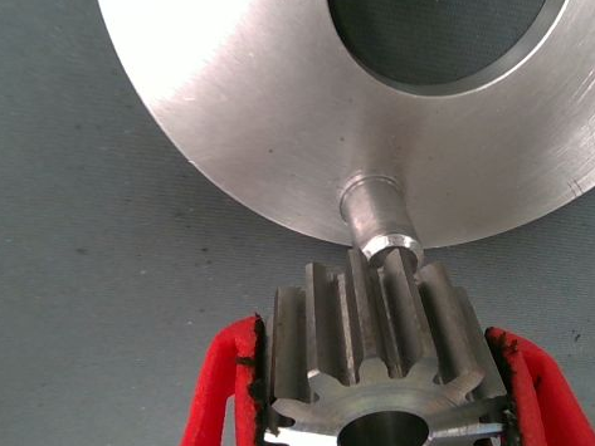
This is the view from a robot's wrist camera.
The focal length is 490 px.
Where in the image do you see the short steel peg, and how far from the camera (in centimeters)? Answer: (378,217), 10.8 cm
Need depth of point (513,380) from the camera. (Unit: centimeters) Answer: approx. 7.8 cm
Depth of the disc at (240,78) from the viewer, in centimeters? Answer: approx. 10.3 cm
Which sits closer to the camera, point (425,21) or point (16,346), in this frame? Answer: point (425,21)
